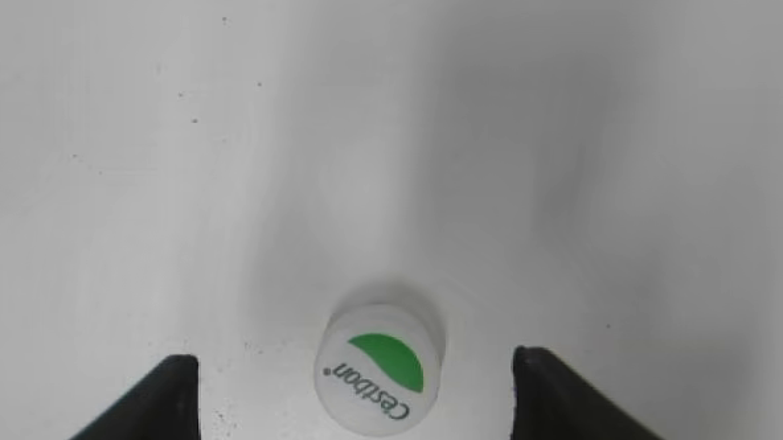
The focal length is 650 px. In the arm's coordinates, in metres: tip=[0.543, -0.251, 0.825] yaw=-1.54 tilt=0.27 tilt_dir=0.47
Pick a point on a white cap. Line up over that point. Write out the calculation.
White cap: at (378, 357)
Going straight down, the gripper lands at: (368, 353)
Offset right in the image ≈ 0.002 m
Offset up in the image ≈ -0.001 m
Image right, in the arm's axes = (cos(yaw), sin(yaw)) = (cos(-1.54), sin(-1.54)) = (0.031, -1.000)
Image up, in the arm's axes = (-sin(yaw), cos(yaw)) = (1.000, 0.031)
Move = offset right × image right + offset up × image up = 0.002 × (0.031, -1.000) + (-0.001) × (1.000, 0.031) = (-0.001, -0.002) m
New position = tip + move = (0.543, -0.251) + (-0.001, -0.002) = (0.542, -0.253) m
Distance to move = √((-0.001)² + (-0.002)²) = 0.002 m
Lined up before the move (within 0.02 m)? 0.002 < 0.02, so yes
